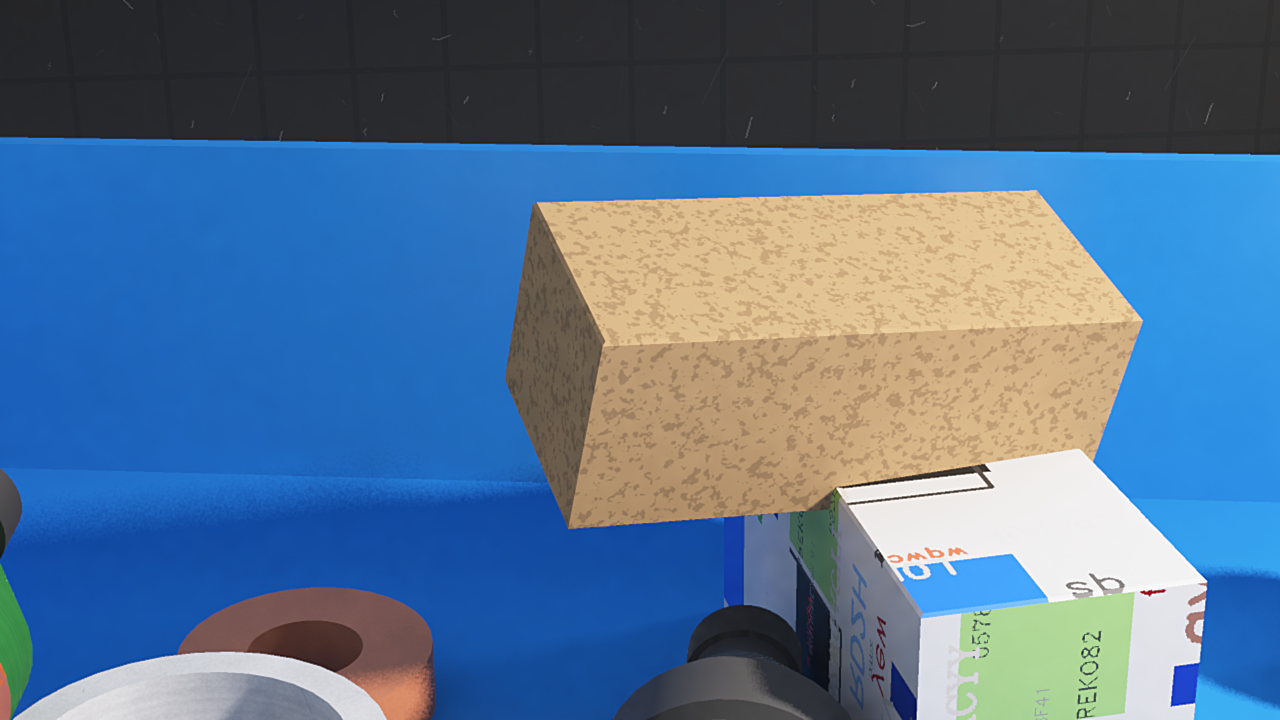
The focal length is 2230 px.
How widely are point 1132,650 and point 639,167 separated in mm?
264

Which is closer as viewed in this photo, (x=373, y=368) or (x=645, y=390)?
(x=645, y=390)

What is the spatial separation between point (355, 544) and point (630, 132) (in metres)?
0.45

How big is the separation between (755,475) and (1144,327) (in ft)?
0.74

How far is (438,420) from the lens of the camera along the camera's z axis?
0.75 m

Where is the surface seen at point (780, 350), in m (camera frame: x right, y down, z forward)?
(0.032, -0.002, 0.512)

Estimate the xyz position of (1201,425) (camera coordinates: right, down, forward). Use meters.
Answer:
(0.182, 0.021, 0.724)

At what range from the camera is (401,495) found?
0.75 metres

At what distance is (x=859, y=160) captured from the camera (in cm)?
69.9

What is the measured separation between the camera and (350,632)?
2.060ft

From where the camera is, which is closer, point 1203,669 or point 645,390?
point 645,390

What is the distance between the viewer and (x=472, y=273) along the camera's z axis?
726 millimetres

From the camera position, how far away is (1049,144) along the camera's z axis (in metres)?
1.14

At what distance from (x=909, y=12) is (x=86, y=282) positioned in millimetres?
509

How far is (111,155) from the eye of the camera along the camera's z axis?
2.365 feet

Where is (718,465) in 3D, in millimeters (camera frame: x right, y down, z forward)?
(19, 25, 528)

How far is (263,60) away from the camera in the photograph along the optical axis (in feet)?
3.61

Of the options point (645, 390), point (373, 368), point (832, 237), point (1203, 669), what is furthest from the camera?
point (373, 368)

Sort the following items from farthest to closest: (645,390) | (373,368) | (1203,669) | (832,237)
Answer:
(373,368), (1203,669), (832,237), (645,390)

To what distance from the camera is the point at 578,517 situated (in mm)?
524

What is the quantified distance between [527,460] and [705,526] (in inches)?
2.70

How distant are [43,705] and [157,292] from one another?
0.23 metres

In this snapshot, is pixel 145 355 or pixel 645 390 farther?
pixel 145 355
